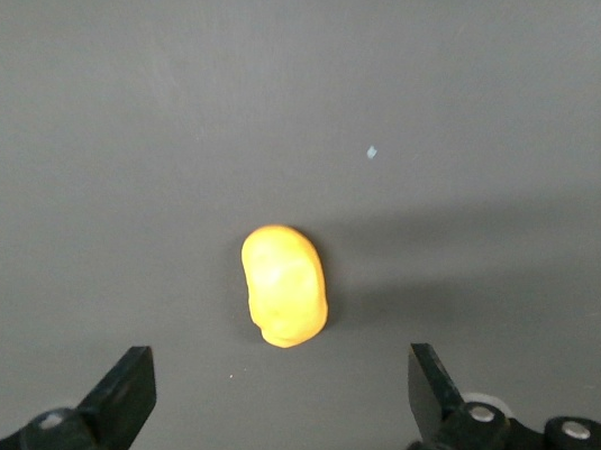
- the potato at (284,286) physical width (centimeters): 5.7
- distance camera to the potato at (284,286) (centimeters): 30.6
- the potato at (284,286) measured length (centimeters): 9.0
